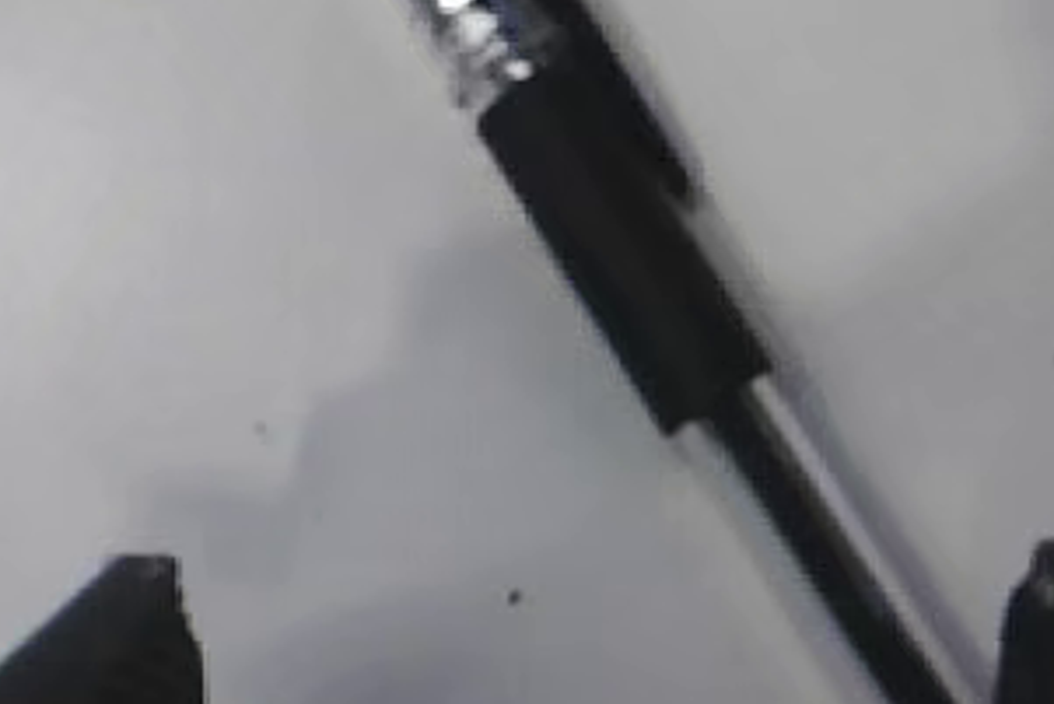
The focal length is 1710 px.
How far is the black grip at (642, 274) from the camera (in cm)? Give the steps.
True size ≈ 3.0 cm
Endpoints: (528, 86), (720, 404)
Size in the image = √((720 − 528)² + (404 − 86)²) = 371 px
Depth = focal length × true size ÷ size in the image = 1710 × 3.0 ÷ 371 = 13.8 cm
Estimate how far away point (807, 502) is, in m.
0.137
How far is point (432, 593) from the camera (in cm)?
13.9
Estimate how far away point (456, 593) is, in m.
0.139
